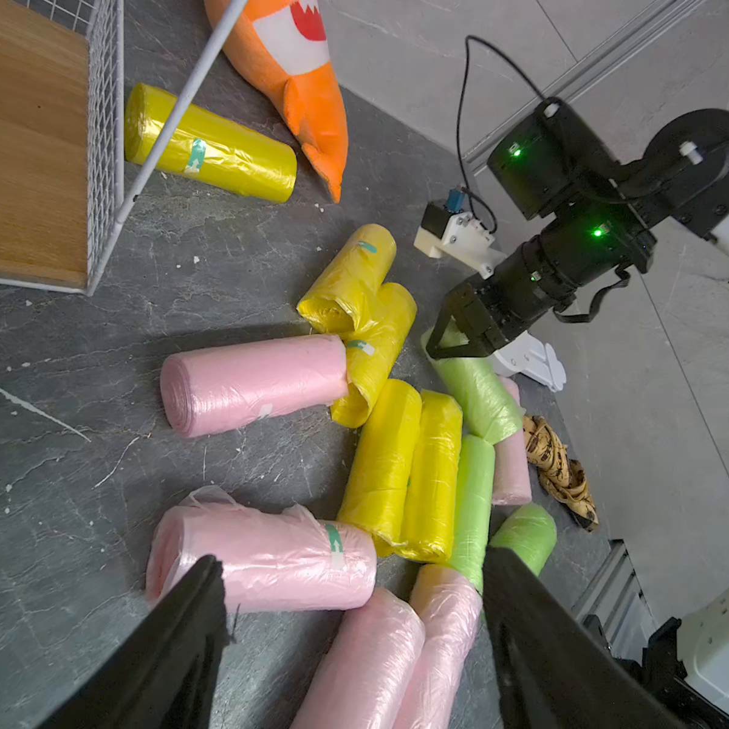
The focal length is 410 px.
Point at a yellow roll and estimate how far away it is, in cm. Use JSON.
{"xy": [379, 474], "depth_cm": 31.4}
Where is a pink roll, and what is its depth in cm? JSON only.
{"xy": [233, 386], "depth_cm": 25.3}
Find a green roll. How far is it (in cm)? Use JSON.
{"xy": [525, 533], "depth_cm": 42.6}
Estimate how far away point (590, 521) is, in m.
0.579
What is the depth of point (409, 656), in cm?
26.4
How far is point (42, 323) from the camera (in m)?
0.231
